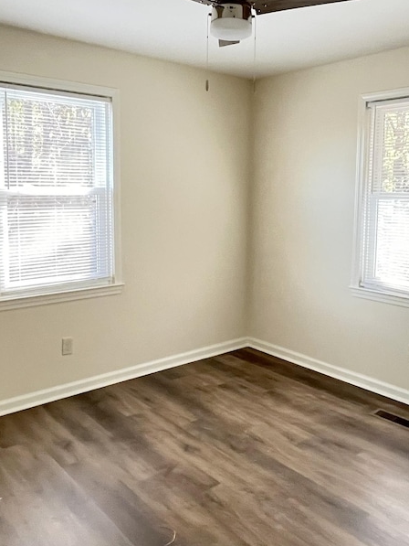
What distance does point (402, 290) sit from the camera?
11.4 ft

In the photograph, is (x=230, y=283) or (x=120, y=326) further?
(x=230, y=283)

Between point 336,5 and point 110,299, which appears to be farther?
point 110,299

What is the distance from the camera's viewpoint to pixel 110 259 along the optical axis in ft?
12.2

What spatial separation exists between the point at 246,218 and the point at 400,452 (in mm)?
2442

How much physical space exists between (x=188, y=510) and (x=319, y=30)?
2.79 metres

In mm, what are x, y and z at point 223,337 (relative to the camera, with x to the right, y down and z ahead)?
(180, 592, 4592)

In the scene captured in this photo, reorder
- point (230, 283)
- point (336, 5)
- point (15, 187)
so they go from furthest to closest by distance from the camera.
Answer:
point (230, 283) → point (15, 187) → point (336, 5)

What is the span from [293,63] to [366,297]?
1.93 metres

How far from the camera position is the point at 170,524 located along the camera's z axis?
89.6 inches

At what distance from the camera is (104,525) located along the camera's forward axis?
89.4 inches

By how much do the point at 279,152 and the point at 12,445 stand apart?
300 cm

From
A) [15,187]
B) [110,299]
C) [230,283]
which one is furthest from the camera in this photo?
[230,283]

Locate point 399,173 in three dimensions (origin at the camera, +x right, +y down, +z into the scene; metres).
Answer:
(1.40, -0.71, 3.36)

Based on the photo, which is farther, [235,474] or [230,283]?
[230,283]

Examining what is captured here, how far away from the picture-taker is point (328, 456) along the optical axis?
2.82 metres

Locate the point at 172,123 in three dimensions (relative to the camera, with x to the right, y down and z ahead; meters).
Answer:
(-0.26, -1.22, 3.87)

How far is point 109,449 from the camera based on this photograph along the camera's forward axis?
2.91 metres

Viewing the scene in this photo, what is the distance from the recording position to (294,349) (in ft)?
14.2

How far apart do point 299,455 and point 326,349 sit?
1.37 m

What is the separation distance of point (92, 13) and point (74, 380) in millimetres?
2495

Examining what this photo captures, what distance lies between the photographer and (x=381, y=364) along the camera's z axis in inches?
144

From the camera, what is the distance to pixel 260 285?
4587 millimetres
